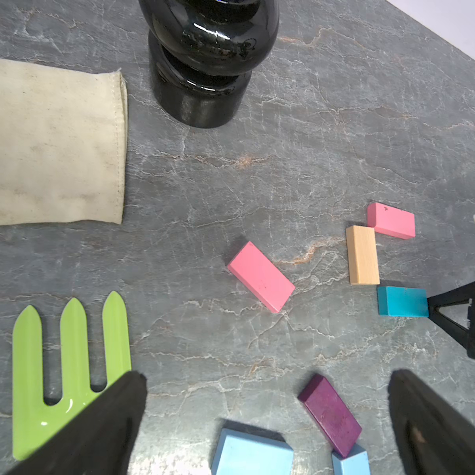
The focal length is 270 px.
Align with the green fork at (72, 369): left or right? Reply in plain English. Left, that's it.
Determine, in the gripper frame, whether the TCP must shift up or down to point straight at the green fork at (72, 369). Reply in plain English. It's down in the gripper's frame.
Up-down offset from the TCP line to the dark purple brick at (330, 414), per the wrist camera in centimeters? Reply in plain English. It's 15.2 centimeters down.
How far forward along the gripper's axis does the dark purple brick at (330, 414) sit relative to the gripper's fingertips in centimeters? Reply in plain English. Close to 8.1 centimeters.
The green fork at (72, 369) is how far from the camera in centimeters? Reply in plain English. It's roughly 18.6 centimeters from the lens.
